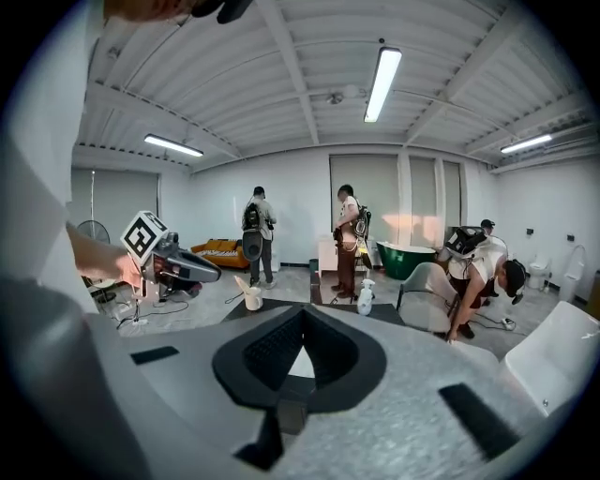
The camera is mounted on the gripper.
Along the camera's viewing axis, the surface at x=267, y=268 is 2.40 metres out.
Along the camera's viewing axis, the surface at x=199, y=261 is 0.27 metres out.
Along the camera's viewing axis, the surface at x=319, y=284 is 0.62 metres out.
Along the camera's viewing axis, the surface at x=253, y=247 is 2.18 metres out.
Along the camera's viewing axis, the surface at x=306, y=268 is 3.28 metres out.
